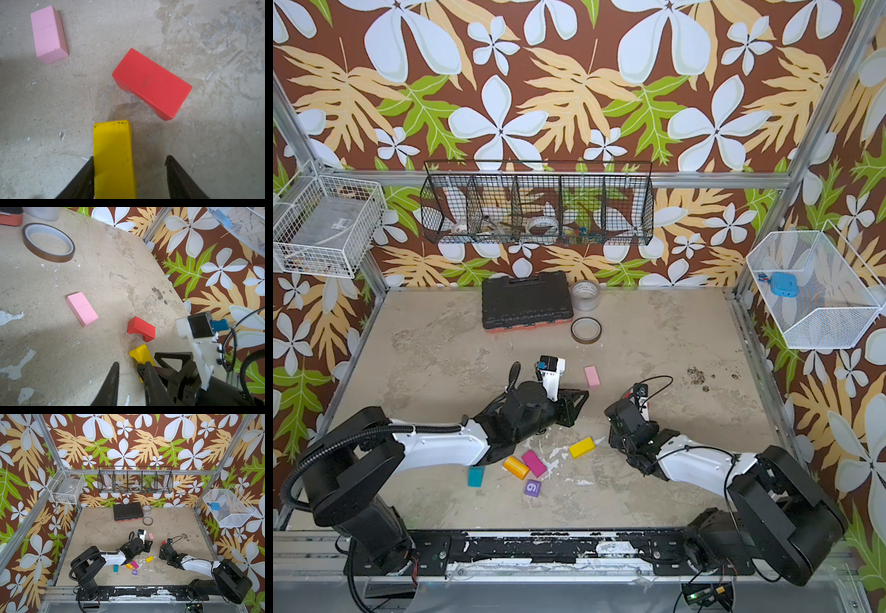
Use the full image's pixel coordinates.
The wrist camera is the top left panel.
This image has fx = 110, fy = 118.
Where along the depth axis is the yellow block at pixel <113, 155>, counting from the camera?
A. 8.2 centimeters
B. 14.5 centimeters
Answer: A.
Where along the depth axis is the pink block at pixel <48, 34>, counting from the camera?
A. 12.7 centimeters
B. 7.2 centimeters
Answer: A.
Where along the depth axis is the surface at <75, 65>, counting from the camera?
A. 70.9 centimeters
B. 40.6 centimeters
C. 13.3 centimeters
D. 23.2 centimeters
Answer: C.
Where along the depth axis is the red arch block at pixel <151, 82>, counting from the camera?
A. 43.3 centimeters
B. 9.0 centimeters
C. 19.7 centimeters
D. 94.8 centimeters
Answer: B.
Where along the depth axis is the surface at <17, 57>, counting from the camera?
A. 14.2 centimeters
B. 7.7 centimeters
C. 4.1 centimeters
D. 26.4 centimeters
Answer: A.
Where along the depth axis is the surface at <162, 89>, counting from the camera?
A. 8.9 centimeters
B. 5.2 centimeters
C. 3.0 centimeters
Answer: A.
